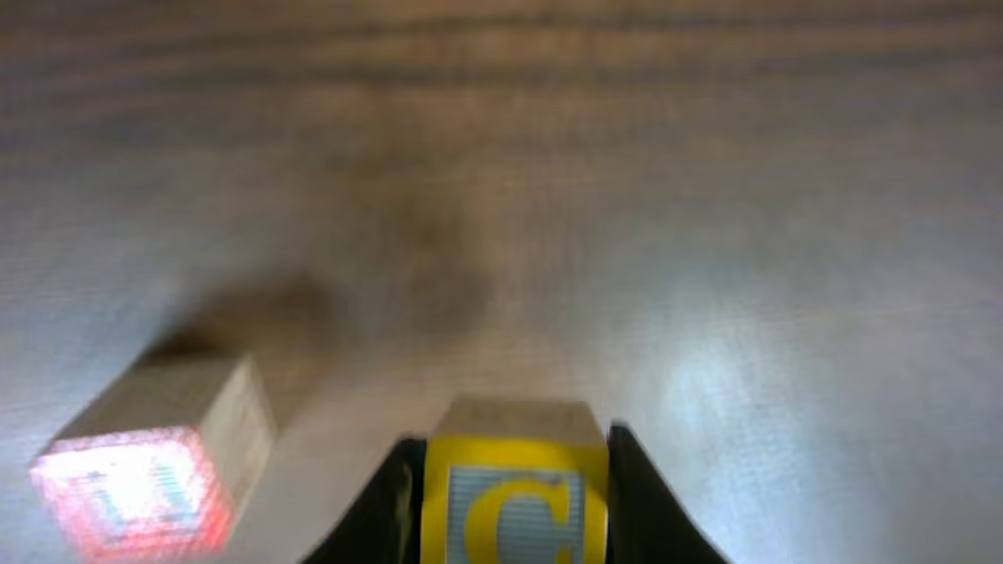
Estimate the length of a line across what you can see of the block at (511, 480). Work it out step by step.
Physical size ≈ 2.9 cm
Edge pixels: (425, 480), (607, 480)
Size in the image = 607 − 425 = 182 px
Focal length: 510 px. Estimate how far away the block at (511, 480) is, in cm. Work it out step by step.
Distance = focal length × physical size / size in the image = 510 × 2.9 / 182 = 8.1 cm
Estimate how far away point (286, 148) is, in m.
0.112
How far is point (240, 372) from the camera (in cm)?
12.8
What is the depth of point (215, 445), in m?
0.109
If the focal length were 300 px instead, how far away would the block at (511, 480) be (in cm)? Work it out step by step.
Distance = focal length × physical size / size in the image = 300 × 2.9 / 182 = 4.8 cm
